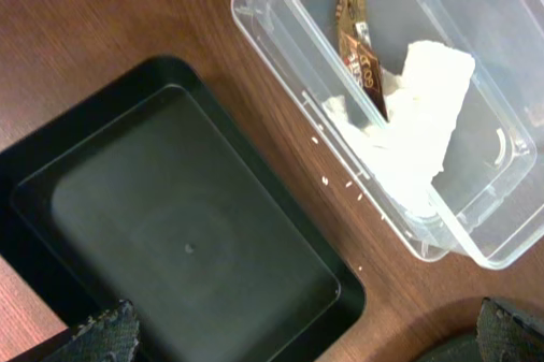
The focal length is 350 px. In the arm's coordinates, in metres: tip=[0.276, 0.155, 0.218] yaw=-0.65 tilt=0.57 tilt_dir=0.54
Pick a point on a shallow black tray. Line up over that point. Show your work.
Shallow black tray: pixel (133, 207)
Where the gripper would land: (250, 248)
Error right in the picture ≈ -0.099 m
Error up in the picture ≈ 0.035 m
Picture right, in the arm's axes = (cos(yaw), sin(yaw)) = (cos(-0.65), sin(-0.65)) = (0.796, -0.605)
Picture up, in the arm's axes = (-sin(yaw), cos(yaw)) = (0.605, 0.796)
Move = error right · picture right + error up · picture up = -0.099 · (0.796, -0.605) + 0.035 · (0.605, 0.796) = (-0.058, 0.088) m
New position = tip + move = (0.276, 0.155) + (-0.058, 0.088) = (0.218, 0.243) m
Length of the move = √((-0.058)² + 0.088²) = 0.105 m
Lined up before the move (within 0.02 m)? 0.105 ≥ 0.02, so no
